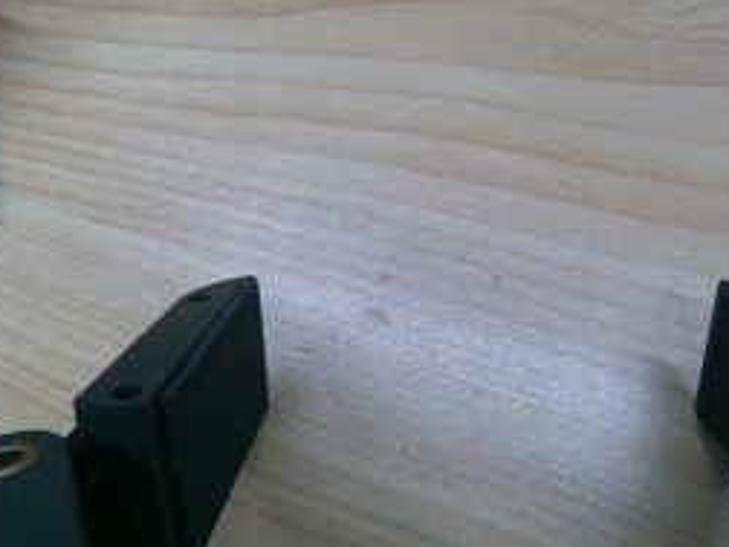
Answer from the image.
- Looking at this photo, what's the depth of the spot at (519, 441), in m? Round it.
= 0.10
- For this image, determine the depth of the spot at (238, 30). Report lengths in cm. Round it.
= 15
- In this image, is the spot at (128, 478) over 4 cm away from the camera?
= Yes
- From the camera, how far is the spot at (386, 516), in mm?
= 94
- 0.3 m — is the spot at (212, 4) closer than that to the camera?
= Yes
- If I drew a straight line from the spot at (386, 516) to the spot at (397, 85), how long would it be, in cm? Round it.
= 9
